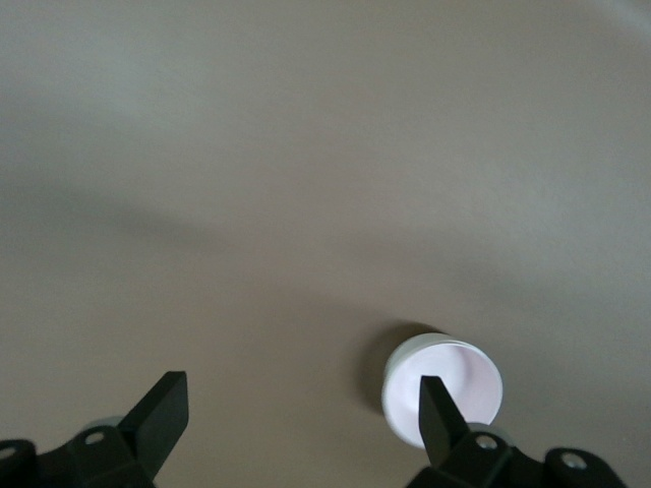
The Euclidean distance from the white bowl at [399, 379] to the point at [609, 53] measures 38.2 cm.
Ranking the point at [203, 87] and the point at [505, 420] by depth, the farther comes out as the point at [505, 420].
Depth comparison of the point at [510, 411] and the point at [609, 53]: the farther is the point at [510, 411].
The depth at the white bowl at [399, 379] is 39.8 cm.
